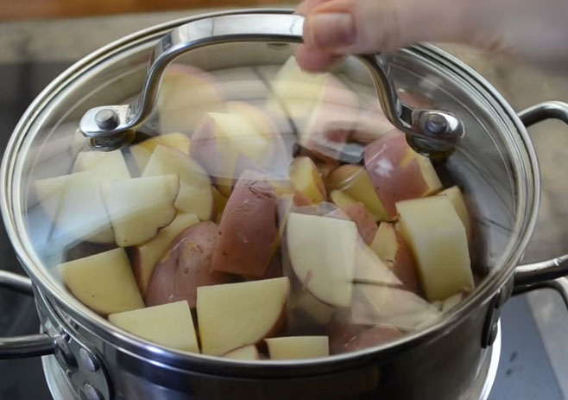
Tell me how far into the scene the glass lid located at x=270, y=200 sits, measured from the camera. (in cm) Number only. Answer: 46.2
